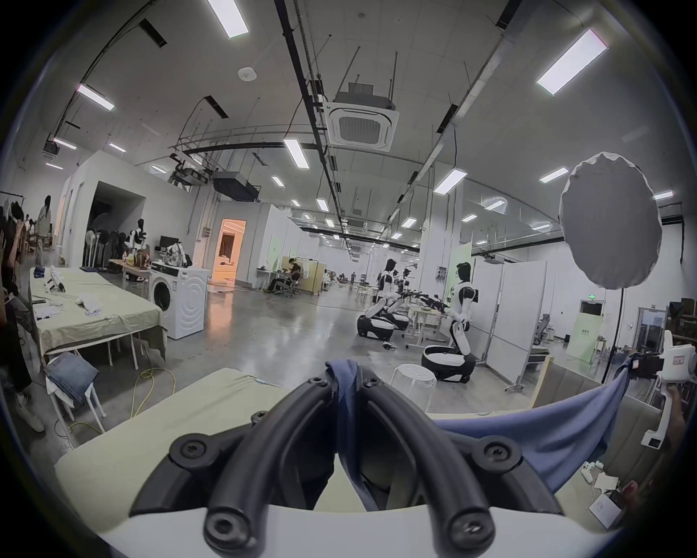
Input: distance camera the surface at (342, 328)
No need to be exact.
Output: 434 cm
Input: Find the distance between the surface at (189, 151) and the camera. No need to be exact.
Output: 370 cm
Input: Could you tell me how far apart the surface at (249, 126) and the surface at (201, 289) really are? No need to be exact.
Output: 574 cm
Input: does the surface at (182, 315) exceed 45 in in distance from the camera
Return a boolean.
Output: True
